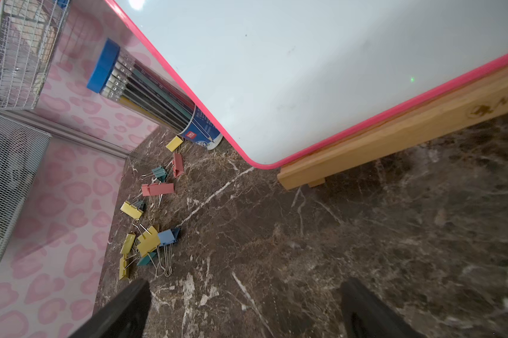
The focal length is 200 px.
Q1. Moving the wooden easel horizontally to reach the blue lid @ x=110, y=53: right or left?
A1. Left

Q2. The blue lid is staying where it is; to get the wooden easel there, must it go farther from the camera or closer to it?
A2. Farther

